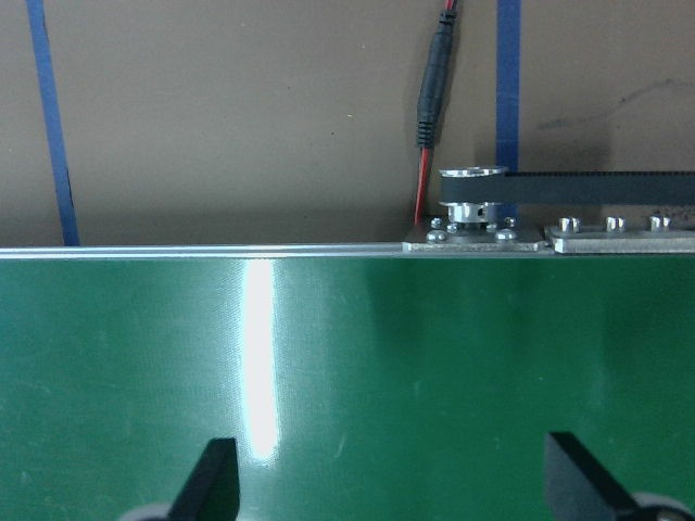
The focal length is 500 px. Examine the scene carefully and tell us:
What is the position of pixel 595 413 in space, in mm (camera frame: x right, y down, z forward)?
(86, 55, 177)

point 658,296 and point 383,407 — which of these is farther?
point 383,407

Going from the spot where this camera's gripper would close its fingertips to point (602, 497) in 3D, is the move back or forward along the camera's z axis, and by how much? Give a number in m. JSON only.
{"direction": "back", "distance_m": 0.049}

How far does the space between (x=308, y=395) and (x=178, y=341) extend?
0.059m

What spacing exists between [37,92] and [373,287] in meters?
0.227

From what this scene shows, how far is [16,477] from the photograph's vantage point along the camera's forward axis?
0.242 metres

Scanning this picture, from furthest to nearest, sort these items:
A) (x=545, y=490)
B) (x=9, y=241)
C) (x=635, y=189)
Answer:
(x=9, y=241) → (x=635, y=189) → (x=545, y=490)

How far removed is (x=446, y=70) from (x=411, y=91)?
0.019 m

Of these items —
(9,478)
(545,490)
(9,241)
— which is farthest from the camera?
(9,241)

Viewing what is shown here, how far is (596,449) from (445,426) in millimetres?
54

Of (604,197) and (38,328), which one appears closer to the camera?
(604,197)

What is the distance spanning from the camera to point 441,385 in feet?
0.614

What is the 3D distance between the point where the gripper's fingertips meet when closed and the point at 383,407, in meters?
0.034

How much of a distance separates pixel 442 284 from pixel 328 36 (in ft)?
0.444

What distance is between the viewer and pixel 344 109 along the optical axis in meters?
0.242

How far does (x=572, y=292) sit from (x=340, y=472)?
0.377ft

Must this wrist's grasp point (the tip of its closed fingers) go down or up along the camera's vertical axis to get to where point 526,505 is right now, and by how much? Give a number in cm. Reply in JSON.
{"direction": "down", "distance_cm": 3.4}

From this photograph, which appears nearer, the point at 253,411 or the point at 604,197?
the point at 604,197

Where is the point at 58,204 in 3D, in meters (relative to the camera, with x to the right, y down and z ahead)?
(-0.169, -0.030, 0.286)

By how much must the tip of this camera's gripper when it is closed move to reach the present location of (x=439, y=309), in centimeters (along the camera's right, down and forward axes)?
(2.0, -4.1, 2.1)

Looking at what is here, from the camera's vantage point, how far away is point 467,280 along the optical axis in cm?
17.5

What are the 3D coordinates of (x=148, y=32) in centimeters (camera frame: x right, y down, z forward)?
(-10.4, -11.4, 25.4)

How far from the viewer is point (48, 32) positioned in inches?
10.45

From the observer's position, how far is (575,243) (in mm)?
165

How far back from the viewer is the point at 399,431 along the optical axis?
0.195 m

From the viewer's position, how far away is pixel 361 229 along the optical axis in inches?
9.95

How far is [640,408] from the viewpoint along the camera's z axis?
17.4cm
